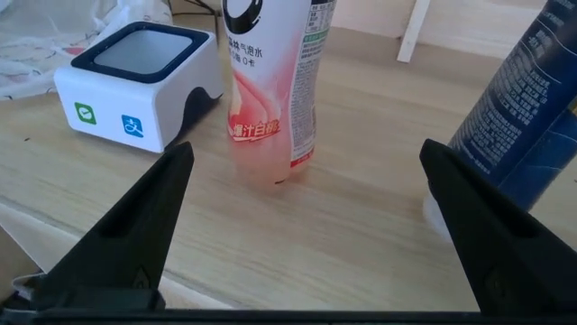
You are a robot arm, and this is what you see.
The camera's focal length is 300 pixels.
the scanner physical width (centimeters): 14.0
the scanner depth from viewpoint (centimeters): 21.8
